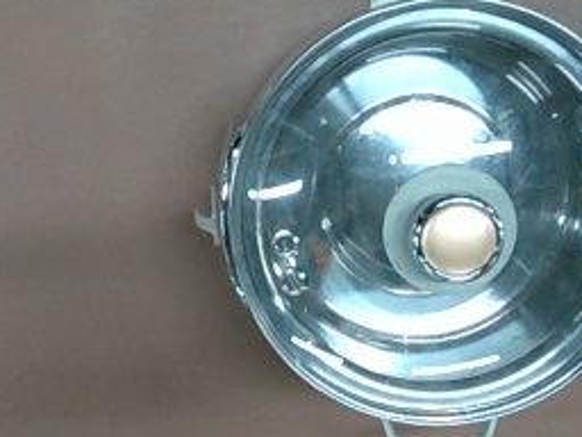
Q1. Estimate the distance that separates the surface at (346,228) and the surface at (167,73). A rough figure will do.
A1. Around 6 inches.

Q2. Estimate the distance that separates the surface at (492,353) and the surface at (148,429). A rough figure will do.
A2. Around 10 inches.

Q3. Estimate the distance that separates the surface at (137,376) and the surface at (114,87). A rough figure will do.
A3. Around 8 inches.

